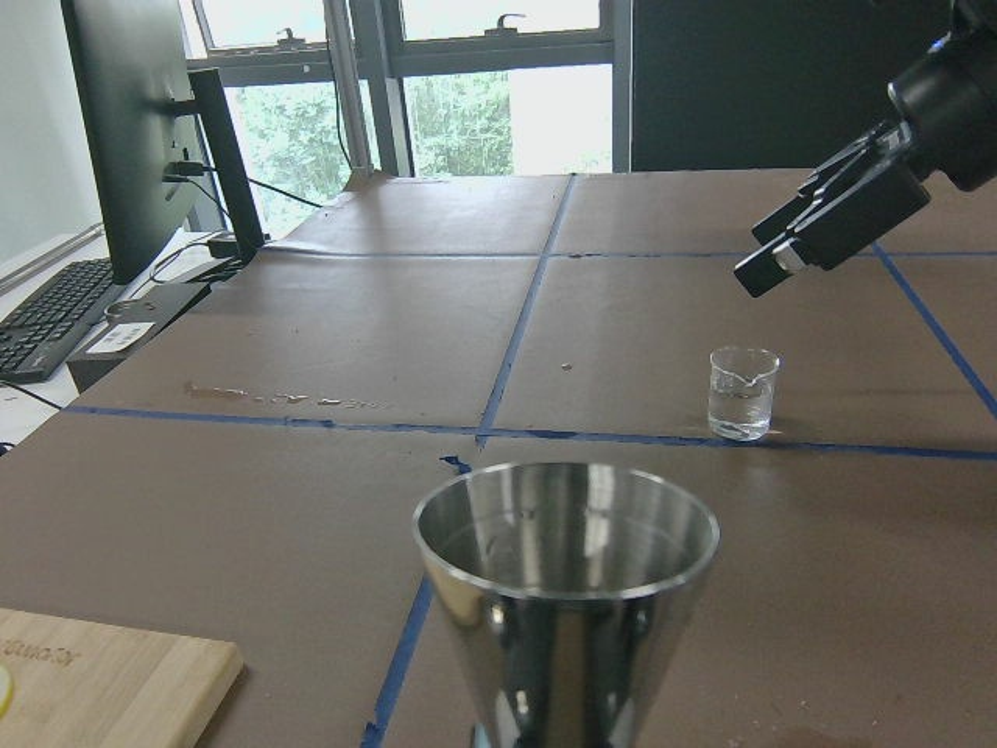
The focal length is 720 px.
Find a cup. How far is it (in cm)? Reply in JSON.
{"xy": [742, 377], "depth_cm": 56.2}
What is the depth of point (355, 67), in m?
1.21
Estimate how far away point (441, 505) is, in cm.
24.1
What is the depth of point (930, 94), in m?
0.35
